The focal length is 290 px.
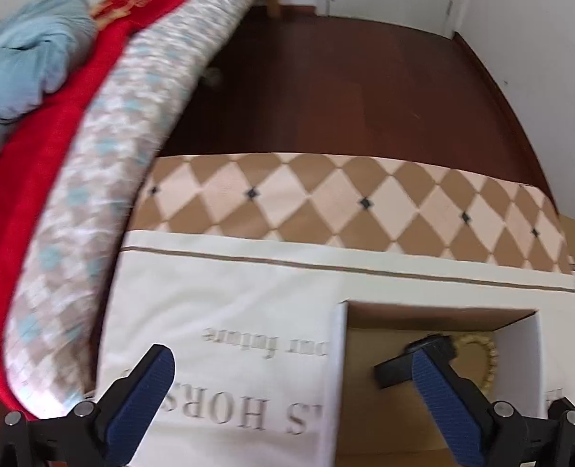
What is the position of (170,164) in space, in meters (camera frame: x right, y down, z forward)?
(-0.145, -0.089, 0.340)

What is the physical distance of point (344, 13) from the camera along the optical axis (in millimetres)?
1520

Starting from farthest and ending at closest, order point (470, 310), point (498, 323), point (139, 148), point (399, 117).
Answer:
point (399, 117) → point (139, 148) → point (498, 323) → point (470, 310)

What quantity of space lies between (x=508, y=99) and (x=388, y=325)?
1471 millimetres

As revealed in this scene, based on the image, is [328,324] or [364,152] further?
[364,152]

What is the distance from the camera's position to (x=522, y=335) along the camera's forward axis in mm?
184

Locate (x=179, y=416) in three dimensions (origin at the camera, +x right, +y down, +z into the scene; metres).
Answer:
(-0.096, 0.158, 0.208)

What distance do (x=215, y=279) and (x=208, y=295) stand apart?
1.7 cm

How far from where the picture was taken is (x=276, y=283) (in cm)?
26.5

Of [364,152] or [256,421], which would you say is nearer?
[256,421]

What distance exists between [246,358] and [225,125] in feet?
3.150

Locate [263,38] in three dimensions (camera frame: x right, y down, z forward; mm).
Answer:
(-137, -1101, 1381)

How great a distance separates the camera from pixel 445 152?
0.946 metres

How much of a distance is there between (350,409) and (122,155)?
420 mm

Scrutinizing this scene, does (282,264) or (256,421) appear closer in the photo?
(256,421)

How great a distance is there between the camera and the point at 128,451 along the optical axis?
59mm

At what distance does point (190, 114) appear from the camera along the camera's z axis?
1.074m

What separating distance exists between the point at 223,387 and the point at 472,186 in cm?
35.6

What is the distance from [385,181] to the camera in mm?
314

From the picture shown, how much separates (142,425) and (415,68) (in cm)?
162.9

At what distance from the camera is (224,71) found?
1.214 m

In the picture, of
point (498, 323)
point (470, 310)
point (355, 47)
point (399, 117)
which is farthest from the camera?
point (355, 47)

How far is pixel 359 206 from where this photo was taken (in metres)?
0.300
